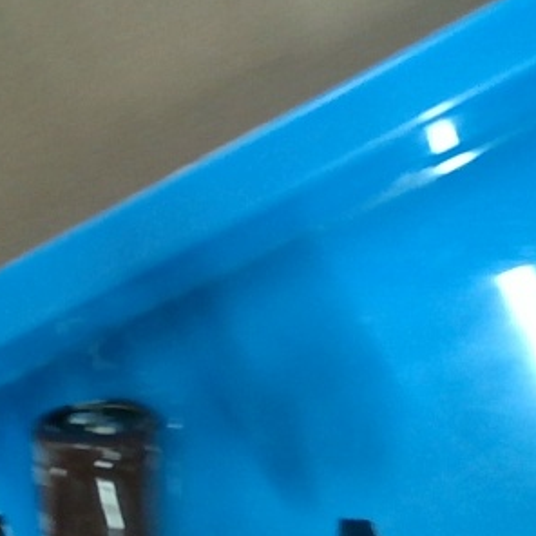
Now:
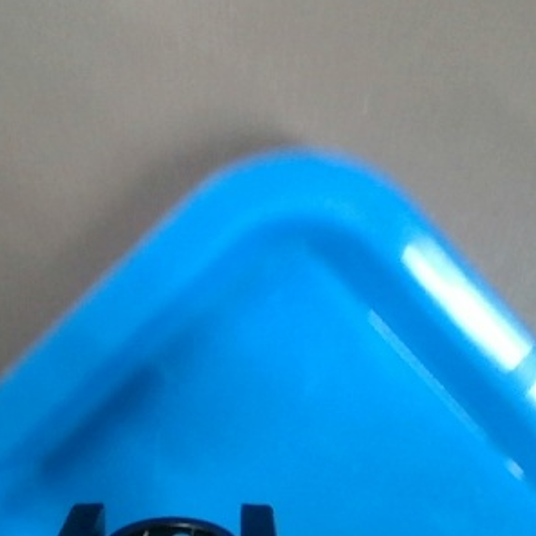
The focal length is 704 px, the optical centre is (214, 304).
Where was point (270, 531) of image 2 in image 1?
on the gripper
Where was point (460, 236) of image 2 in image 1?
out of view
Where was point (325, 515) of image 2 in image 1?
out of view
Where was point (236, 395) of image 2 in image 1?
out of view
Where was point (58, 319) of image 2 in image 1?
[452, 21]
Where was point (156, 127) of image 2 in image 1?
out of view
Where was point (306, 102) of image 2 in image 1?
out of view
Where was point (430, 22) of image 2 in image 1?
out of view
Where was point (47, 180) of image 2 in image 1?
out of view
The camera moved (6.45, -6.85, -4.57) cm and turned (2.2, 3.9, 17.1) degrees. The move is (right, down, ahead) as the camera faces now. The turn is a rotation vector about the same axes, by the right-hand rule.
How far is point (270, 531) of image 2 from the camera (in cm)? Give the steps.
Same point in image 1: it moves with the camera, so can't triangulate
Depth by eye ≈ 14.8 cm
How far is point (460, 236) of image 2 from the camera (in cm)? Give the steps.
Same point in image 1: out of view, so can't triangulate
Depth by eye ≈ 19.1 cm
